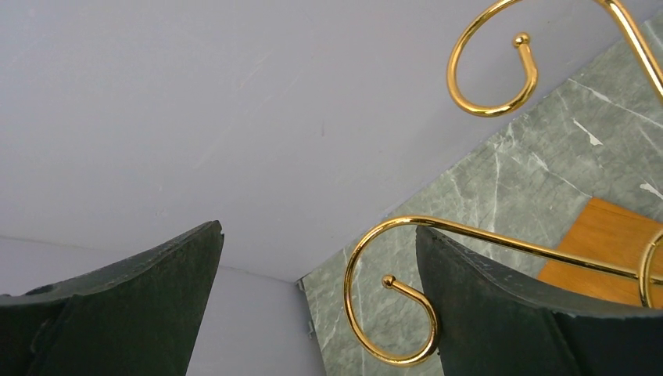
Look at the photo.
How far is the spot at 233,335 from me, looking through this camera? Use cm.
51.8 cm
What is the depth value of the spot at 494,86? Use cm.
42.2 cm
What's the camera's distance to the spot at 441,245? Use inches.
4.5 in
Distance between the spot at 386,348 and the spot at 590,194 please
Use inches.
13.2 in
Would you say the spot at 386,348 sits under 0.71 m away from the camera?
yes
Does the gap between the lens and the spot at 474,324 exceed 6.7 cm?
yes
